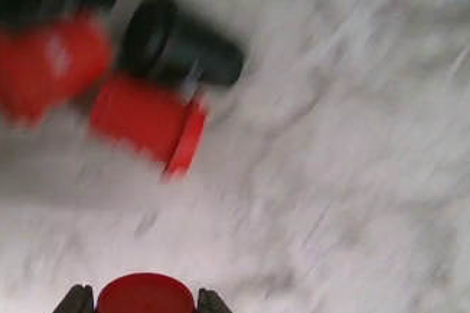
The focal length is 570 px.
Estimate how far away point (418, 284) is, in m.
0.292
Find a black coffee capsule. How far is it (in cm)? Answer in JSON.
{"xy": [172, 43], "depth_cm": 20.9}
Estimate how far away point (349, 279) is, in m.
0.282
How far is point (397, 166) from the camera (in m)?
0.277
